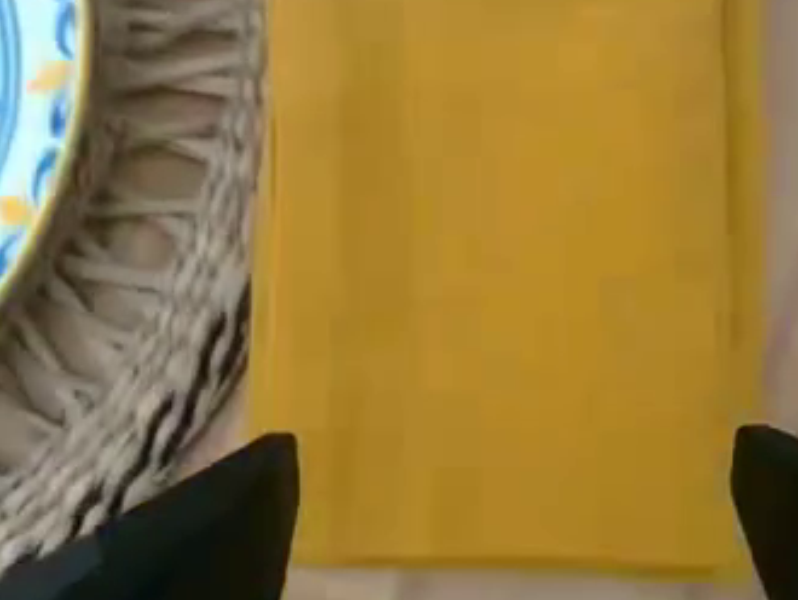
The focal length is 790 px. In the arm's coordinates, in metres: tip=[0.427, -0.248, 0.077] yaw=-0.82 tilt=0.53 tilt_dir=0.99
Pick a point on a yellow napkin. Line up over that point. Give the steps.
Yellow napkin: pixel (504, 371)
Going straight down, the gripper lands at: (539, 461)
Gap right in the image ≈ -0.008 m
Gap up in the image ≈ 0.021 m
Image right, in the arm's axes = (cos(yaw), sin(yaw)) = (cos(-0.82), sin(-0.82)) = (0.682, -0.731)
Image up, in the arm's axes = (-sin(yaw), cos(yaw)) = (0.731, 0.682)
Move = gap right × image right + gap up × image up = -0.008 × (0.682, -0.731) + 0.021 × (0.731, 0.682) = (0.010, 0.020) m
Goal = tip + move = (0.427, -0.248) + (0.010, 0.020) = (0.437, -0.228) m
Length of the move = √(0.010² + 0.020²) = 0.022 m
Lined up before moving (within 0.02 m)? 0.022 ≥ 0.02, so no
